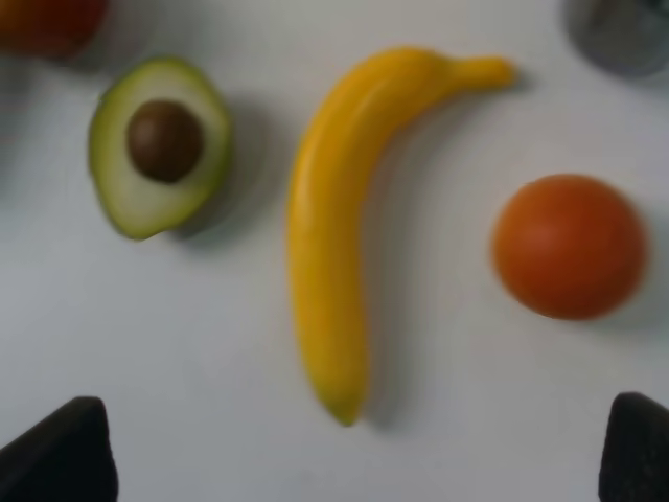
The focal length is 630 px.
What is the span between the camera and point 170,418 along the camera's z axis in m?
0.355

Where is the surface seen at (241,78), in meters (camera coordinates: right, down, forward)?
(-0.051, -0.094, 0.346)

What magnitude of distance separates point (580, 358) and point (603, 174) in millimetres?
96

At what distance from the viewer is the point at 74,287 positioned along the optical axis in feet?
1.173

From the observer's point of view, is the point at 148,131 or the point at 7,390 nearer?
the point at 148,131

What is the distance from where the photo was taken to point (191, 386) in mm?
353

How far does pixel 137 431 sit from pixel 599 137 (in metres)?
0.295

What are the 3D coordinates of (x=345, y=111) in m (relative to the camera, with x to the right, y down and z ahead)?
(0.004, -0.069, 0.313)

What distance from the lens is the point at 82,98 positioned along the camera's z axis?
0.353 m

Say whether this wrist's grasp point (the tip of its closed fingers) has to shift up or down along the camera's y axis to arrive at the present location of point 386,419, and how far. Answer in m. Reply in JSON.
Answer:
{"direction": "down", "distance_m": 0.060}

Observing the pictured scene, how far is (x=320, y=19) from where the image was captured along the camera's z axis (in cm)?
34.8

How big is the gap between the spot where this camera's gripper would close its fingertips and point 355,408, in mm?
200

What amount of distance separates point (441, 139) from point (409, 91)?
0.035m

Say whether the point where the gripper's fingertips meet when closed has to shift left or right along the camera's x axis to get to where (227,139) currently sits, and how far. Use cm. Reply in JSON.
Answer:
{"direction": "left", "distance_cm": 5.8}

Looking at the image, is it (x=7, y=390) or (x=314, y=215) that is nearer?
(x=314, y=215)

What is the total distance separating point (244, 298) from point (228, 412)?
0.063 metres

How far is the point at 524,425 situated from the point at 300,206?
6.41 inches

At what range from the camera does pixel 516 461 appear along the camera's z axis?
0.334m

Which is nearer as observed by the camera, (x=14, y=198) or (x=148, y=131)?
(x=148, y=131)

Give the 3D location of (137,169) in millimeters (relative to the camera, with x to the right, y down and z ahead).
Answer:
(-97, -40, 311)

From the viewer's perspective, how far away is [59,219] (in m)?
0.357

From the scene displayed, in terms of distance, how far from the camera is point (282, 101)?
1.129 feet

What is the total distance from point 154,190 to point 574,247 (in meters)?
0.199

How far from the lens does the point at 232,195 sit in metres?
0.350

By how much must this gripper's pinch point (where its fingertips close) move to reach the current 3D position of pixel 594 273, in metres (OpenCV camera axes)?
(0.106, -0.021, 0.150)
